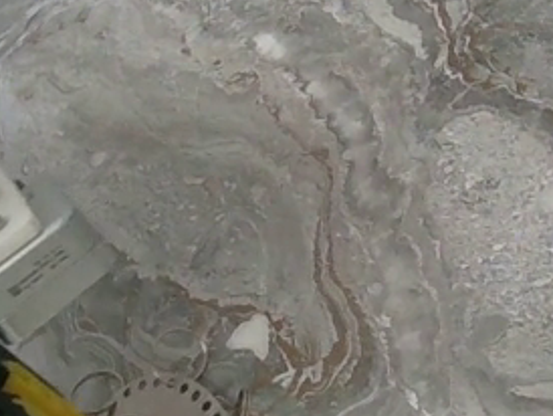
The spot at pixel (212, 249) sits 14.0 inches from the camera.
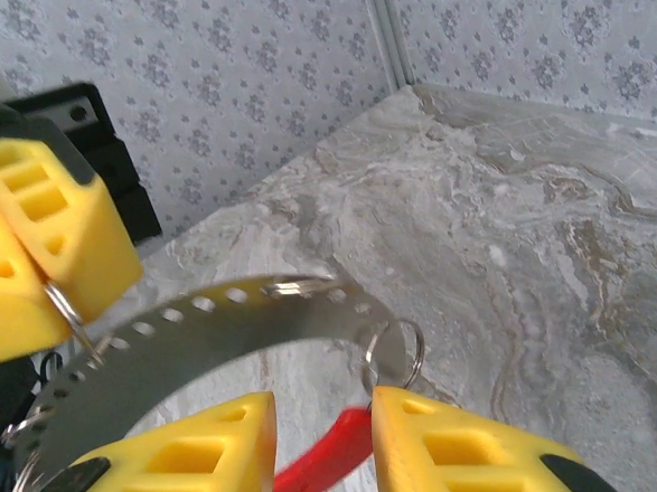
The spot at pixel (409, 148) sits 26.4 inches from the camera.
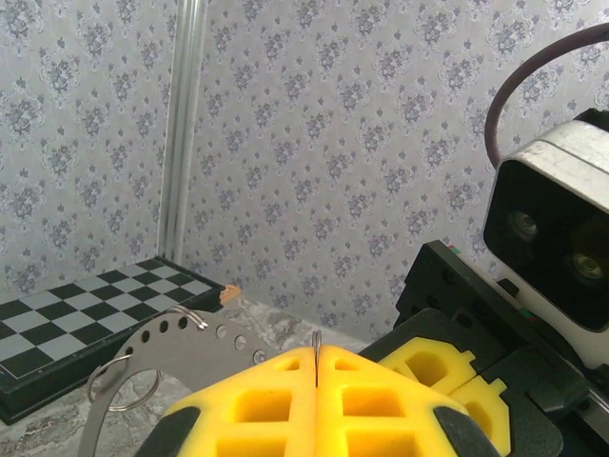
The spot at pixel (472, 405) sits 4.2 inches from the camera.
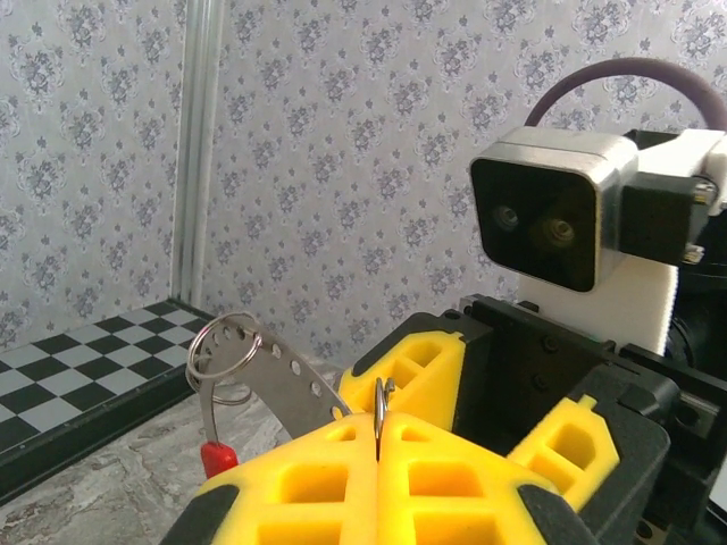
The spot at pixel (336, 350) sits 31.8 inches from the camera.
